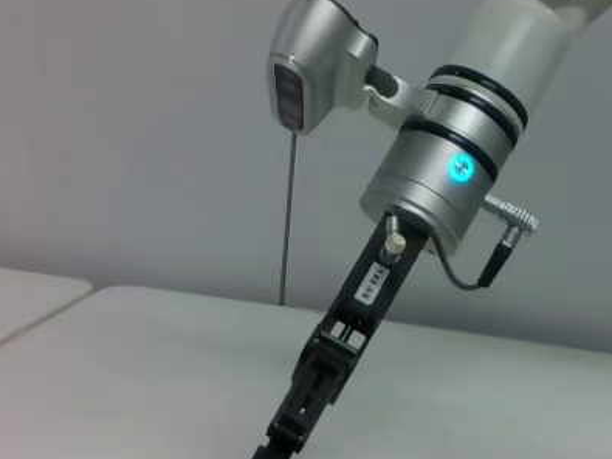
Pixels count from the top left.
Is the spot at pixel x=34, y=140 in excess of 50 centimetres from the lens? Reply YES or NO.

YES

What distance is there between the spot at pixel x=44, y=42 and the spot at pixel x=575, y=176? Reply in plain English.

Around 47.1 centimetres, point to point.

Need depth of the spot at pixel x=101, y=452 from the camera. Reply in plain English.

54.2 centimetres or so.

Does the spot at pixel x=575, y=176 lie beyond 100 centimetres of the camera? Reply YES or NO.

NO

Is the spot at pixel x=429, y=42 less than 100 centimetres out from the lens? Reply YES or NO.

YES

